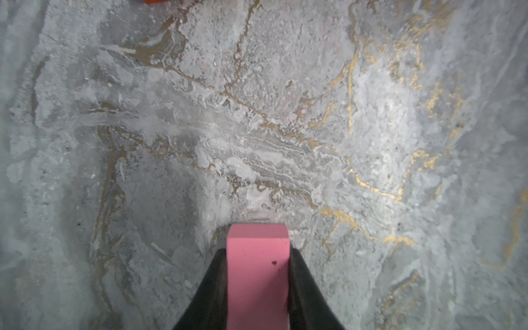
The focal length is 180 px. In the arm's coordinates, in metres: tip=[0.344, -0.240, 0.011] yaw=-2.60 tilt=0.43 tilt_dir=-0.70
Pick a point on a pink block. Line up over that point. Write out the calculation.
Pink block: pixel (257, 271)
Where the gripper would land: (260, 260)
Error right in the image ≈ 0.001 m
Error up in the image ≈ 0.004 m
Image right, in the arm's axes = (cos(yaw), sin(yaw)) = (cos(-2.60), sin(-2.60)) = (-0.857, -0.516)
Image up, in the arm's axes = (-sin(yaw), cos(yaw)) = (0.516, -0.857)
Move = error right * image right + error up * image up = 0.001 * (-0.857, -0.516) + 0.004 * (0.516, -0.857) = (0.001, -0.004) m
Target = tip + move = (0.344, -0.240) + (0.001, -0.004) = (0.345, -0.244) m
Length of the move = sqrt(0.001^2 + (-0.004)^2) = 0.004 m
Already lined up (within 0.02 m)? 0.004 < 0.02, so yes
